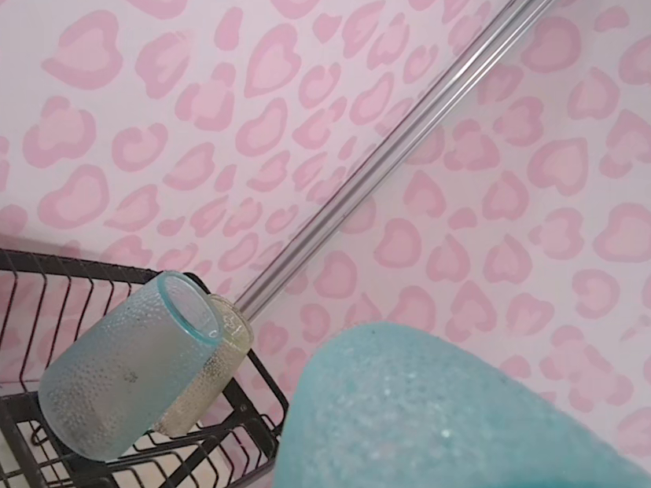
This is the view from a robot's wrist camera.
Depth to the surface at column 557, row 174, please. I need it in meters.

0.758

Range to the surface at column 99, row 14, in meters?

0.395

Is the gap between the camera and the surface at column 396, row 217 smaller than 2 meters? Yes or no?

Yes

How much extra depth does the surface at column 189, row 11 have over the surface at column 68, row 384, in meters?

0.134

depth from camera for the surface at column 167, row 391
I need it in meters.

0.327

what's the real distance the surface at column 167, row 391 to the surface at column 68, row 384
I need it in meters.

0.064

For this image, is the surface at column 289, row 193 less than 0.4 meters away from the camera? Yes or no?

No

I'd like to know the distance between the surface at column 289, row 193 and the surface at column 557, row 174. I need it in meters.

0.357

